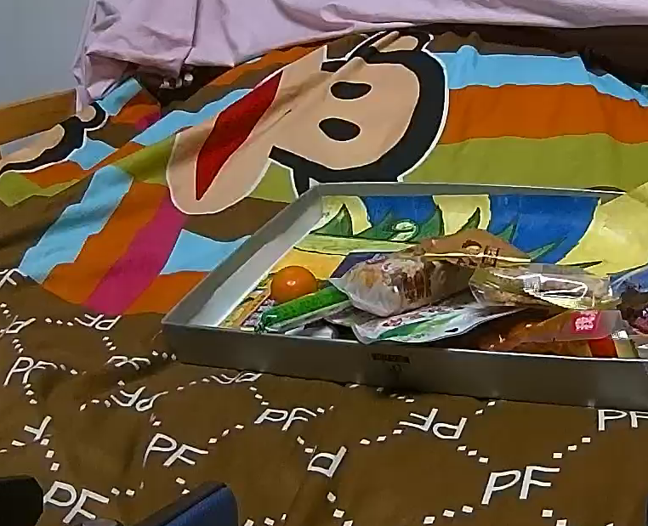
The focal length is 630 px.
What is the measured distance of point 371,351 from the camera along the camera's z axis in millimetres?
374

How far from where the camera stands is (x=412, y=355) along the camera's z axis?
14.13 inches

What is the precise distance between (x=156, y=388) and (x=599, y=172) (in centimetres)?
44.3

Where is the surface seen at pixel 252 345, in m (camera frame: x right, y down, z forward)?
(-0.048, 0.054, 0.420)

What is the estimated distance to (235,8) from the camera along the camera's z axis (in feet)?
3.266

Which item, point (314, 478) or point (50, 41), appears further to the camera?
point (50, 41)

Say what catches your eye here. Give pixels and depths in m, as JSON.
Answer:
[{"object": "green wrapped stick", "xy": [299, 311], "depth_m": 0.424}]

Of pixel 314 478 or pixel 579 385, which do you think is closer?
pixel 314 478

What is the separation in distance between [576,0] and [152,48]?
0.646 meters

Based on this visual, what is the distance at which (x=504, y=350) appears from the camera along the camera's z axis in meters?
0.338

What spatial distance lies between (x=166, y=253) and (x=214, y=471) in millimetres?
314

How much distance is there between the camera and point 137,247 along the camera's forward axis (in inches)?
22.99

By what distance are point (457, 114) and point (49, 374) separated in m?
0.495

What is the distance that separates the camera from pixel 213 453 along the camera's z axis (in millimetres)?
327

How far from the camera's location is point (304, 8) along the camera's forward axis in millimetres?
898

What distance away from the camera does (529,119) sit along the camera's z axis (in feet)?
2.108

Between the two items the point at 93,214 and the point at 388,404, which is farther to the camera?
the point at 93,214

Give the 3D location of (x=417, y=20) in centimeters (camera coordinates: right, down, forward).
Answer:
(11.4, -32.6, 80.4)
